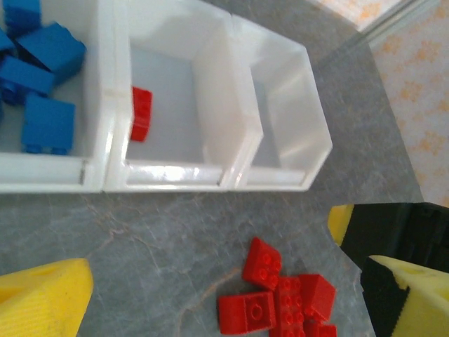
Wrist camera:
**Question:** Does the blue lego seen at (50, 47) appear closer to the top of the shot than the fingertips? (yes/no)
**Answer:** yes

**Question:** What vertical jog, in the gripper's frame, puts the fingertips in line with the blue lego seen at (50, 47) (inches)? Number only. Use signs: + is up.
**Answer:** 2.5

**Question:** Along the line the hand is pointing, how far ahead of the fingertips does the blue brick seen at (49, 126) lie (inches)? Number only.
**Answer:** 4.9

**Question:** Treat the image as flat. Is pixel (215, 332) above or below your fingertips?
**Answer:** below

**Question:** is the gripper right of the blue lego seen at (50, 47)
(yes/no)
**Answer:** yes

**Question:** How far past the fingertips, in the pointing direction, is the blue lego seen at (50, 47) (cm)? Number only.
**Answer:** 16.9

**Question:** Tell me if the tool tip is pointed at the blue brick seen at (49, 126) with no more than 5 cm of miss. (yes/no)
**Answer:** no

